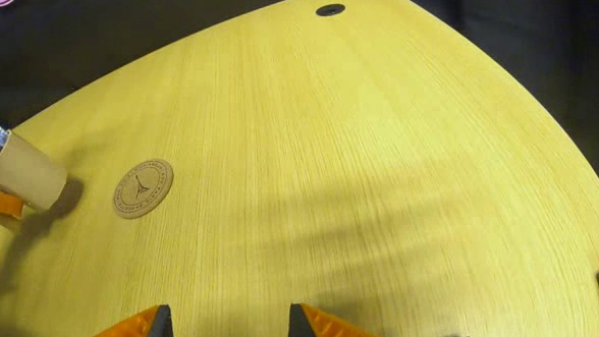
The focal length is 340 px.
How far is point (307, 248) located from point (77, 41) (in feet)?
2.286

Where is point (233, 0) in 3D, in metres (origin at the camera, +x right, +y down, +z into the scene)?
(-0.116, -0.403, 0.596)

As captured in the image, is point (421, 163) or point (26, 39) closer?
point (421, 163)

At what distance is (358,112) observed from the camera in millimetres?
346

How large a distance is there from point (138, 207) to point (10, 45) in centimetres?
60.5

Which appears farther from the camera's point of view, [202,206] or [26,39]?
[26,39]

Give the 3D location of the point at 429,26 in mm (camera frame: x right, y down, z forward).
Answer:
(205, -227, 414)

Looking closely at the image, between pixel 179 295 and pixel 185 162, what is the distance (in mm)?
188

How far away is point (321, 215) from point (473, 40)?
1.889ft

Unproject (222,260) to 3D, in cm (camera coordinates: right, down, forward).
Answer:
(-6.5, 9.3, 27.4)

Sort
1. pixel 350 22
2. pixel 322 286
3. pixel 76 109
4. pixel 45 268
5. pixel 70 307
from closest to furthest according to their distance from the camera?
pixel 322 286, pixel 70 307, pixel 45 268, pixel 350 22, pixel 76 109

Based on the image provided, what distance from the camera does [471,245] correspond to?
21.6 cm

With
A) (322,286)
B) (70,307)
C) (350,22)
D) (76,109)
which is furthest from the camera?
(76,109)

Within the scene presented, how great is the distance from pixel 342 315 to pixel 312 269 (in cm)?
5.0

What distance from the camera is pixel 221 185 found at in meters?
0.335

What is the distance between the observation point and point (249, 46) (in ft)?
1.734

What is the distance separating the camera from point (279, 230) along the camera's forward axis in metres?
0.279

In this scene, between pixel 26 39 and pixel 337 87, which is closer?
pixel 337 87

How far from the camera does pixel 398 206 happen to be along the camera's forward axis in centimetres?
25.9

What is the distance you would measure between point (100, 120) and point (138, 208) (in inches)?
12.06

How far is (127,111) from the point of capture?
51.8cm

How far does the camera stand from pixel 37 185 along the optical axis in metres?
0.327

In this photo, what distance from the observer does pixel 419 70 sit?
35.9 cm
